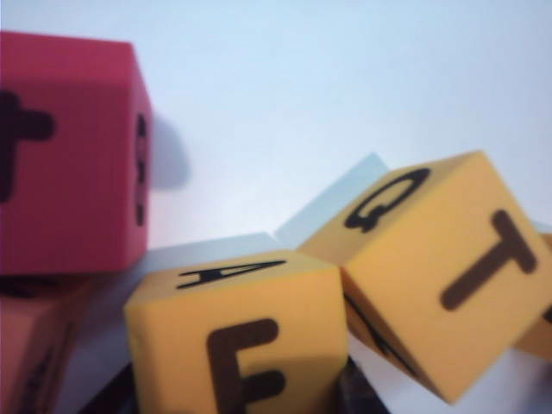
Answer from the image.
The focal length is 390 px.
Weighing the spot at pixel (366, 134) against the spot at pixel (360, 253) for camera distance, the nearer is the spot at pixel (360, 253).
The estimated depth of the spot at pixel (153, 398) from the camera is 8.4 cm.
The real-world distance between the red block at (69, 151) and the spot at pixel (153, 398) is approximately 5.5 cm.
